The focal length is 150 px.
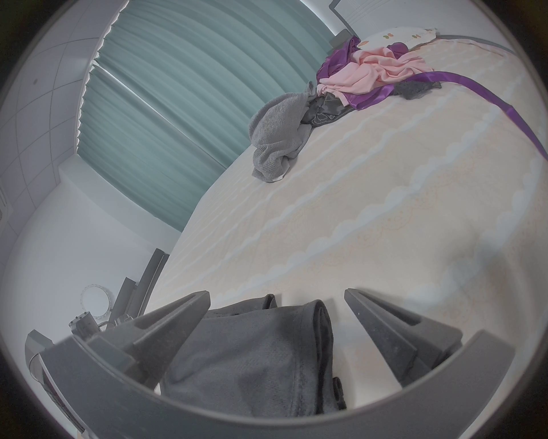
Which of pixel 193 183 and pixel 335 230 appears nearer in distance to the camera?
pixel 335 230

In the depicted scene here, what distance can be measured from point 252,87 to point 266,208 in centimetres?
139.5

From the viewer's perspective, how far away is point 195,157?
4.907 feet

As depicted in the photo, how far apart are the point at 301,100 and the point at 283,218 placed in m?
0.293

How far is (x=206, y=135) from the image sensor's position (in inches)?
52.43

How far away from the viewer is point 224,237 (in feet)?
1.052

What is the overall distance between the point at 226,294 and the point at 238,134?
4.994 ft

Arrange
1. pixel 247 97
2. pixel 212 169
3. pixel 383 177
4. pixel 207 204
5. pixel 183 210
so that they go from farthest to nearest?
pixel 183 210
pixel 212 169
pixel 247 97
pixel 207 204
pixel 383 177

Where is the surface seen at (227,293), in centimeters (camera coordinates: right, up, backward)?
(-6.7, -10.5, -19.3)

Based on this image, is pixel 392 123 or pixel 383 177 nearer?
pixel 383 177

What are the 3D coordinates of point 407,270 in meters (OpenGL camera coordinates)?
(0.085, -0.032, -0.072)

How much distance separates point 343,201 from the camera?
5.60 inches

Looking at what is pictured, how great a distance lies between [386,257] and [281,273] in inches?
3.85

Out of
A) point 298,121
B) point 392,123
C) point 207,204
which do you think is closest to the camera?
point 392,123

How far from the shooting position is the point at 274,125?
10.90 inches

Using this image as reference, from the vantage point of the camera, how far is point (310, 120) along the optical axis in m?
0.317

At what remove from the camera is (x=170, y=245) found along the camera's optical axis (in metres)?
2.176

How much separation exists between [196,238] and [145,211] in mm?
2396

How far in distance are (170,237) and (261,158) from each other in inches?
104.97

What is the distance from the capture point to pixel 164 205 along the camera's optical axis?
6.554ft

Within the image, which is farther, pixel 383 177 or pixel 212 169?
pixel 212 169

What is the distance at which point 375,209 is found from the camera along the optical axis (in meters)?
0.111

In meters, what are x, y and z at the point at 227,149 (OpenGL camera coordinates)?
(-0.498, 0.753, -1.450)
